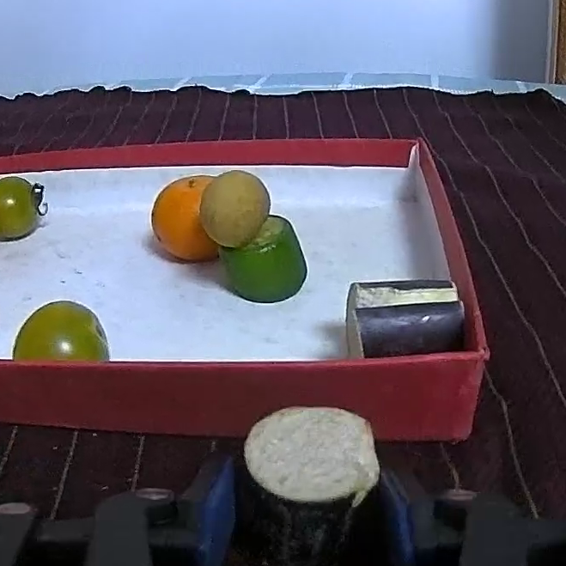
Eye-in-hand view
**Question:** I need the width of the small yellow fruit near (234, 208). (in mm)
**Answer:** approx. 26mm

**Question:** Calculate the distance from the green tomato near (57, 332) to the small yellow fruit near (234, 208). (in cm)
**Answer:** approx. 8.0cm

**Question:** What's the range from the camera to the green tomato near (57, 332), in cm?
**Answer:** approx. 19.8cm

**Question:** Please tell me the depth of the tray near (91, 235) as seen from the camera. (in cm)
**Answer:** approx. 32.3cm

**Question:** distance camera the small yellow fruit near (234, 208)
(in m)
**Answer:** approx. 0.237m

